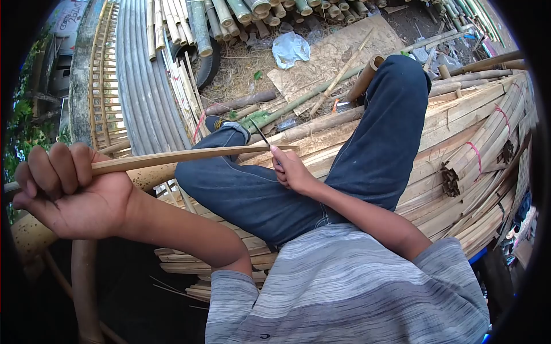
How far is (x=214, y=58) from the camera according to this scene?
45.09 inches

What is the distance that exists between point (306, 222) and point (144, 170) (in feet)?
1.514

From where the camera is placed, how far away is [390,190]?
1.094 ft

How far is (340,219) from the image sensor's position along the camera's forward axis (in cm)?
37.2

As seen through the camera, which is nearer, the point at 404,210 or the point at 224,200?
the point at 224,200

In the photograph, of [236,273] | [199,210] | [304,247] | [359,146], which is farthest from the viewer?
[199,210]

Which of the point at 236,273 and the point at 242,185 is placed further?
the point at 242,185

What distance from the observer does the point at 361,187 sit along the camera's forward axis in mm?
362

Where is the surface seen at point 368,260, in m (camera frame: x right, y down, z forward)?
(0.135, 0.133, 0.199)

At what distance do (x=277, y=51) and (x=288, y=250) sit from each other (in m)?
1.309

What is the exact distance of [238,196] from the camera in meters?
0.413

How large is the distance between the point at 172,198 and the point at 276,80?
1.055 metres

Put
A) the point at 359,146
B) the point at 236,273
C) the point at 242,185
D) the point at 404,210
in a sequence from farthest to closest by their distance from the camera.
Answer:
the point at 404,210, the point at 242,185, the point at 359,146, the point at 236,273

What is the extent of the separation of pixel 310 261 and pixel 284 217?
152 millimetres

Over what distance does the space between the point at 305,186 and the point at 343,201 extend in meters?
0.080

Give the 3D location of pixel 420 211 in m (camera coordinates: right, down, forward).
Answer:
(0.573, 0.174, 0.495)

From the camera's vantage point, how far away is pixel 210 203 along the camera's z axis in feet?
1.322

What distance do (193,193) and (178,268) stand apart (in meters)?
0.916

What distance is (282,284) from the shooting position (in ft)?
0.855

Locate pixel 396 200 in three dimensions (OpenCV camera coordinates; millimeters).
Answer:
(314, 86, 368)

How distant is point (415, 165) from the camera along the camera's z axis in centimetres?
45.9

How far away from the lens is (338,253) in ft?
0.832

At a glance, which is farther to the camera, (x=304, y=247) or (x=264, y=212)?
(x=264, y=212)
